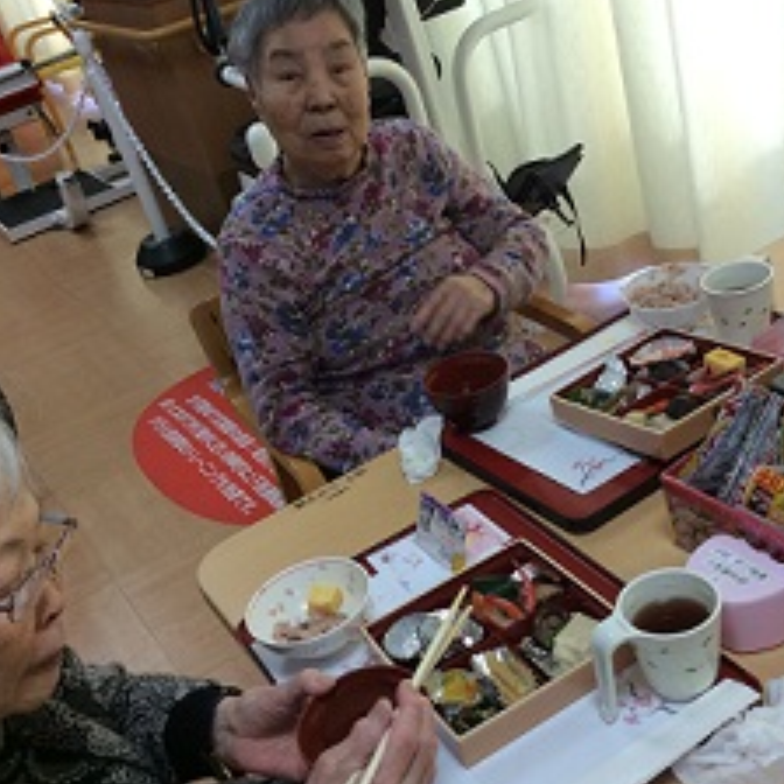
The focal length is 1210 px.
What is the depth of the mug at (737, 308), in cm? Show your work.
Opposite edges: (742, 258), (742, 347)
Actual size ≈ 10.8 cm
Size in the image = 347 − 258 = 89 px
Distance = focal length × actual size ÷ size in the image = 1210 × 10.8 ÷ 89 = 146.8 cm
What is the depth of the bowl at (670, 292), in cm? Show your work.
Opposite edges: (623, 296), (703, 296)
Actual size ≈ 10.2 cm
Size in the image = 703 − 623 = 80 px
Distance = focal length × actual size ÷ size in the image = 1210 × 10.2 ÷ 80 = 154.3 cm
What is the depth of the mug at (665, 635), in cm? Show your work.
Opposite edges: (670, 567), (670, 703)
Actual size ≈ 11.1 cm
Size in the image = 703 − 567 = 136 px
Distance = focal length × actual size ÷ size in the image = 1210 × 11.1 ÷ 136 = 98.8 cm
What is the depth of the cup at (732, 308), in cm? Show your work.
Opposite edges: (742, 258), (742, 346)
Actual size ≈ 10.7 cm
Size in the image = 346 − 258 = 88 px
Distance = focal length × actual size ÷ size in the image = 1210 × 10.7 ÷ 88 = 147.1 cm
